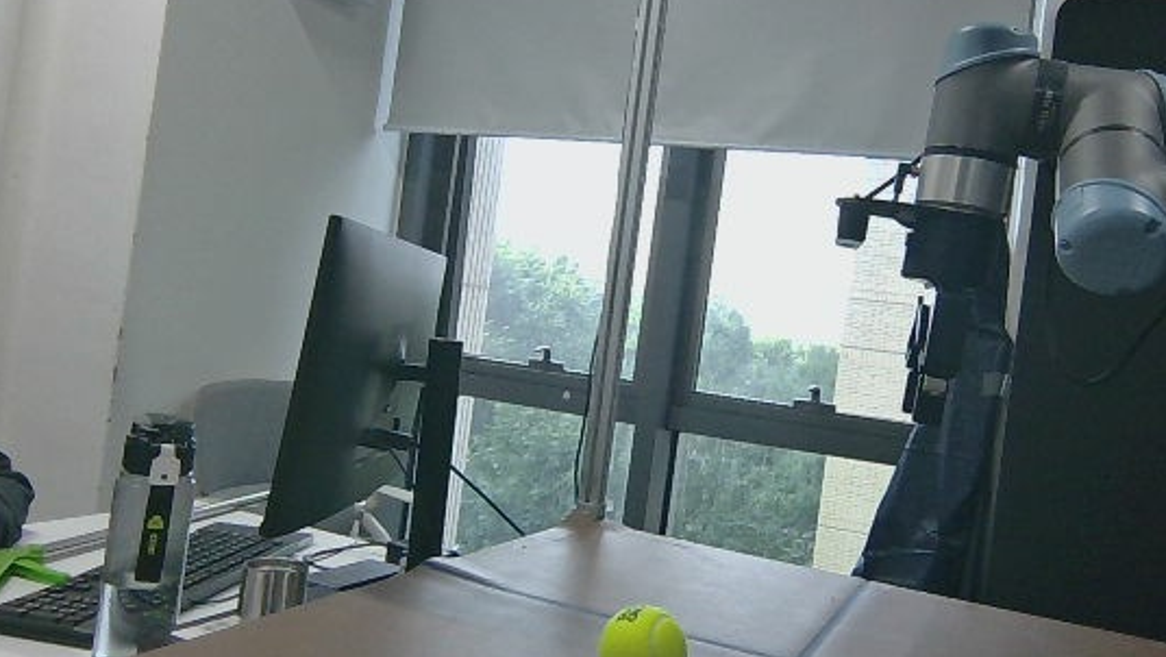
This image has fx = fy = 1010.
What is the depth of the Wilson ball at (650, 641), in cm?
74.2
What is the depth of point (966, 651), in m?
1.006
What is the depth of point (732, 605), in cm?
105.7
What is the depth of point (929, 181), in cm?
80.7
